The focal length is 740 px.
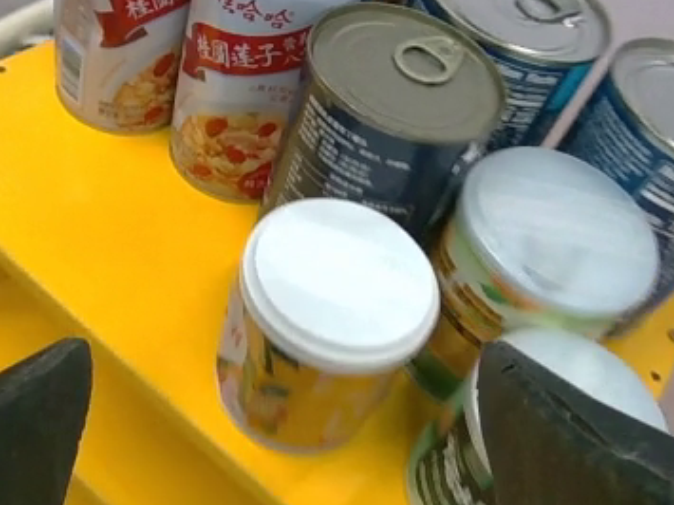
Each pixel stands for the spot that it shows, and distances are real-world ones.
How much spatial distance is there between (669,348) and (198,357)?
0.758 ft

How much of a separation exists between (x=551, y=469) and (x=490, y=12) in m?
0.242

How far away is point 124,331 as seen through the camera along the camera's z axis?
0.287 m

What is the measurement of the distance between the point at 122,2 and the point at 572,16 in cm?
19.0

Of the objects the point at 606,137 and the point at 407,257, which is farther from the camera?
the point at 606,137

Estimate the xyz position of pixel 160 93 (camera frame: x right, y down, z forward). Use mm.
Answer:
(-82, -73, 340)

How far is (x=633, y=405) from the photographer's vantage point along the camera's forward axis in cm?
24.3

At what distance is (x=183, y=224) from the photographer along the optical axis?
32.8cm

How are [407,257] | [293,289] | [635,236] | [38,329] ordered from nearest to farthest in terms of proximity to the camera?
1. [293,289]
2. [407,257]
3. [635,236]
4. [38,329]

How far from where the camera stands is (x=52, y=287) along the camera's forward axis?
29.0cm

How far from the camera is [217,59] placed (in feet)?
0.951

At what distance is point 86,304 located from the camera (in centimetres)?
28.9

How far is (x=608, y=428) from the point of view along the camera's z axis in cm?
9.8

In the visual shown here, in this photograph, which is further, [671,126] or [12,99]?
[12,99]

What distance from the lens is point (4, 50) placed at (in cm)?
80.9

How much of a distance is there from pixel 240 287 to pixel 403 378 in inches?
3.88

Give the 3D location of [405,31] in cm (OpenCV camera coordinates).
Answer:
(2.6, -8.4, 28.2)

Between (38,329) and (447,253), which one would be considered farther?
(38,329)

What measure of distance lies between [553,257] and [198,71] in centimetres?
15.9

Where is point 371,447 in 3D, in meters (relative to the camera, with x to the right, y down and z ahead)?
(0.013, 0.075, 0.285)

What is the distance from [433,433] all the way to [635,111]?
0.466ft

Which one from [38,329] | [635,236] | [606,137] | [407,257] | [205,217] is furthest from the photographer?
[38,329]

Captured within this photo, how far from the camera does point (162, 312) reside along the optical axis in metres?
0.297
